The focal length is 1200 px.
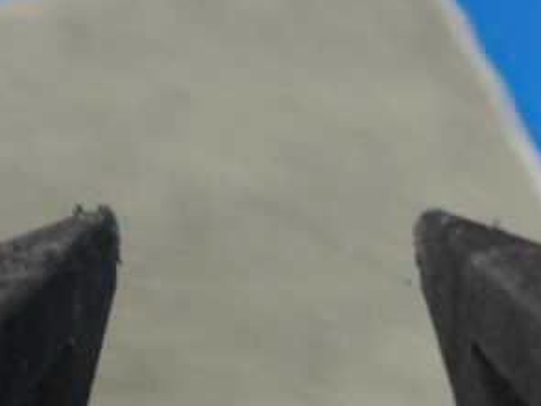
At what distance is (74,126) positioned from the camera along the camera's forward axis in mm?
395

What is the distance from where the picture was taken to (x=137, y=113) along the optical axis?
40.1 centimetres

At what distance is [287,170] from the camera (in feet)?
1.300

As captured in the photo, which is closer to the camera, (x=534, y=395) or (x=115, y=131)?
(x=534, y=395)

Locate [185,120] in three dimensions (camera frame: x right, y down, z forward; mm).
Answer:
(-28, -28, 402)

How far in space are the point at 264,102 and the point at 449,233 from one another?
0.271m

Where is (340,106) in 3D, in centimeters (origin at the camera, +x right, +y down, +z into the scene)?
(2.4, -3.3, 41.1)

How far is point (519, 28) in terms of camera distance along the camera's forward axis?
17.51 inches

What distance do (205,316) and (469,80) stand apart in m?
0.130

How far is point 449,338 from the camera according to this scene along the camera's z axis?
5.62 inches

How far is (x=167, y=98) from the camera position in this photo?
40.5 centimetres

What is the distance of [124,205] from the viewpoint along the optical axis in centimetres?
38.4

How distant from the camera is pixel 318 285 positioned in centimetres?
37.7

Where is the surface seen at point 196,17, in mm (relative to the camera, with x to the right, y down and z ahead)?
(-26, -66, 424)

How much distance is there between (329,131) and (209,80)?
0.147ft

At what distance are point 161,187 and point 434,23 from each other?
120mm

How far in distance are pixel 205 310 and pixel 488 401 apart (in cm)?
24.4

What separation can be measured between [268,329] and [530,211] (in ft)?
0.323

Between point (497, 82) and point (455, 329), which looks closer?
point (455, 329)

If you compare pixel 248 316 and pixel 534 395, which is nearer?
pixel 534 395

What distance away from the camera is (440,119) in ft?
1.354
